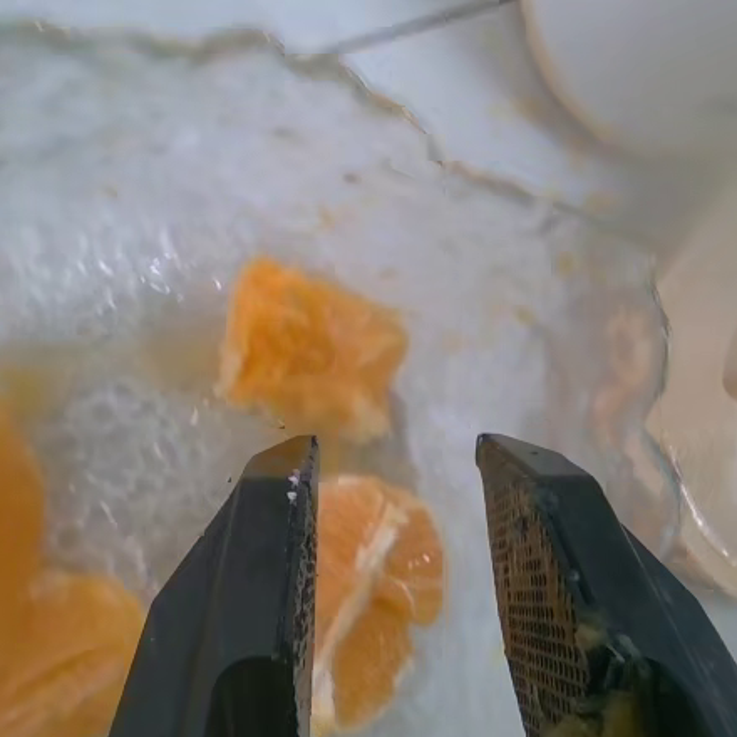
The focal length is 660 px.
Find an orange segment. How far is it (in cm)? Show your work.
Position in the image: (314, 352)
Opposite edges: (227, 322), (391, 382)
Apparent size = √((391 - 227)² + (382 - 322)²) = 175 px
Real size ≈ 4.4 cm
Distance = focal length · real size / apparent size = 660 · 4.4 / 175 = 16.6 cm
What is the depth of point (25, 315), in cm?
15.8
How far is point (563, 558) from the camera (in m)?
0.07
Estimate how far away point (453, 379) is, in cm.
19.2
